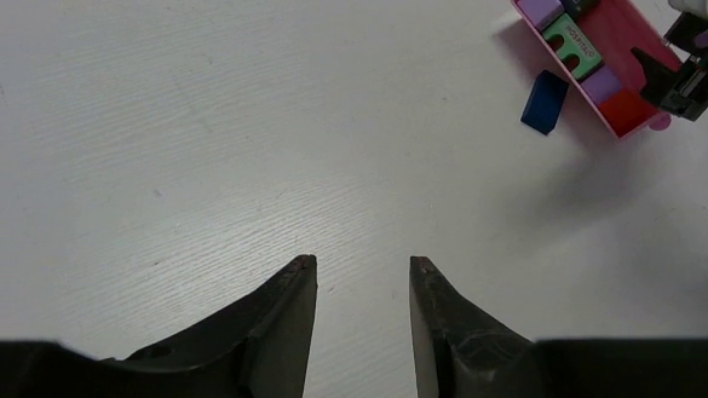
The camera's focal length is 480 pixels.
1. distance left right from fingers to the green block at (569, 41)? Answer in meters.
0.186 m right
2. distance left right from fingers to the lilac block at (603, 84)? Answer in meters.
0.218 m right
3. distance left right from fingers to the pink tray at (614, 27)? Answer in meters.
0.230 m right
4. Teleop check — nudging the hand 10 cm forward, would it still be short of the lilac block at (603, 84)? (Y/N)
Y
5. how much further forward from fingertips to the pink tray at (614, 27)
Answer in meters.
Approximately 0.346 m
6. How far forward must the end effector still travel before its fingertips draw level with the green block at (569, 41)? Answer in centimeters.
Approximately 33.2 cm
